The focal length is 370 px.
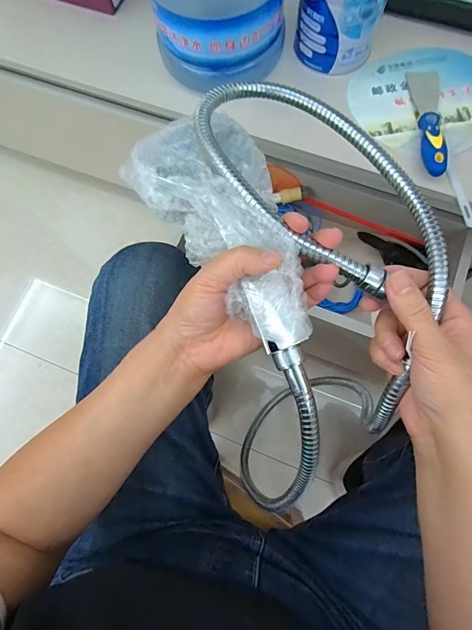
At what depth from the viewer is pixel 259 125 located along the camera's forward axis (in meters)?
0.648

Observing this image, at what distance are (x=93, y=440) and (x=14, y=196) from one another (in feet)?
3.721

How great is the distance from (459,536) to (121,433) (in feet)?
0.794

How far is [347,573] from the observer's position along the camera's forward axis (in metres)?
0.370

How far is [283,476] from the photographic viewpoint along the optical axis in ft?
2.650

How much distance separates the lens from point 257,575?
33.7 cm

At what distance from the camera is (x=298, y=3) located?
551 millimetres

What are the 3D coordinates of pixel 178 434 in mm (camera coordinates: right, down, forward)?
(-60, 125, 385)

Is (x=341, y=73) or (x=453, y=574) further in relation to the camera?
(x=341, y=73)

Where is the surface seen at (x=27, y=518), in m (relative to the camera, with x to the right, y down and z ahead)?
(-0.148, 0.144, 0.262)

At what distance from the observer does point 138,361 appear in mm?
285

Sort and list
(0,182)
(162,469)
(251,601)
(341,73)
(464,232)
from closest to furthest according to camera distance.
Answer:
(251,601)
(162,469)
(341,73)
(464,232)
(0,182)

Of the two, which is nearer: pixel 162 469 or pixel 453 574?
pixel 453 574

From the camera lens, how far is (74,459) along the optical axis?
272mm

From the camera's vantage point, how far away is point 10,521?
25.8 cm

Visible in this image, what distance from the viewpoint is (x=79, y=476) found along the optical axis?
0.275 metres

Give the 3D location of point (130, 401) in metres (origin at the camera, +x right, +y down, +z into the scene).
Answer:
(-0.079, 0.064, 0.276)

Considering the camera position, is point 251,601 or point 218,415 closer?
point 251,601

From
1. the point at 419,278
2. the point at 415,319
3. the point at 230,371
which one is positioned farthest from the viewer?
the point at 230,371

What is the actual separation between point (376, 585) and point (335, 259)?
318 millimetres

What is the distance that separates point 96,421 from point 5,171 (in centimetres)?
114.4

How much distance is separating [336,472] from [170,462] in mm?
486
